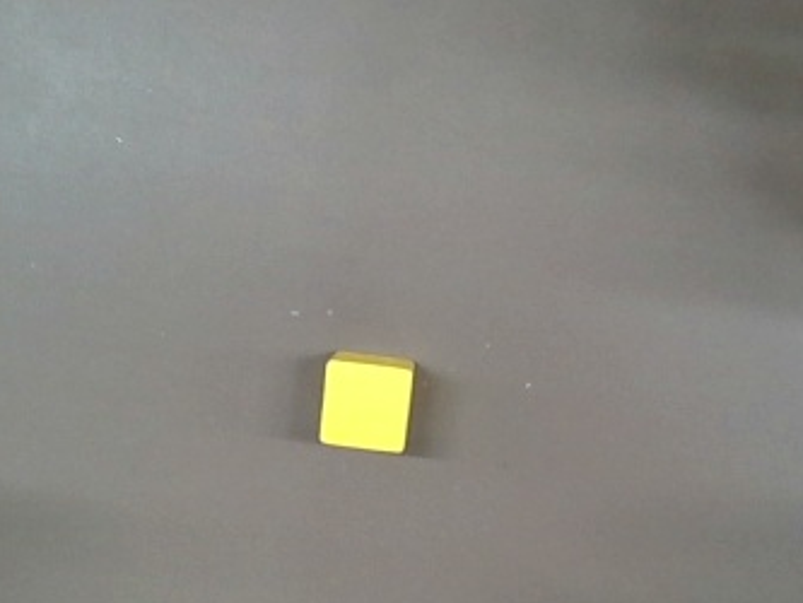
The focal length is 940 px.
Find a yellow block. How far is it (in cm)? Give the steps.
Location: (367, 389)
Edges: (361, 447), (372, 356)
Size in the image = √((372 − 361)² + (447 − 356)²) = 92 px
True size ≈ 5.3 cm
Distance = focal length × true size / size in the image = 940 × 5.3 / 92 = 54.2 cm
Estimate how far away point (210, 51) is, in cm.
56.2
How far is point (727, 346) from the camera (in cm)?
57.7
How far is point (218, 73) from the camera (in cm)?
56.4
